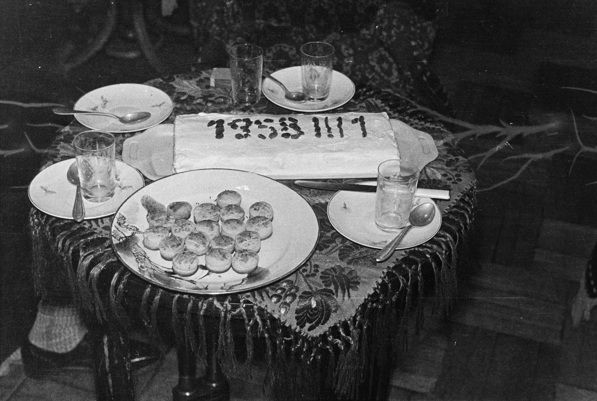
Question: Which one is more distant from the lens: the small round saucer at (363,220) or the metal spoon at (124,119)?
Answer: The metal spoon

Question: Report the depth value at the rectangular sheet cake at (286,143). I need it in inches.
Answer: 54.7 inches

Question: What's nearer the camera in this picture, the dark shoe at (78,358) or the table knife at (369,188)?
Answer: The table knife

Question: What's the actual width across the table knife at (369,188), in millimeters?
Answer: 17 millimeters

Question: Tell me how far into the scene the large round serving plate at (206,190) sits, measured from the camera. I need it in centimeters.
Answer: 130.9 centimeters

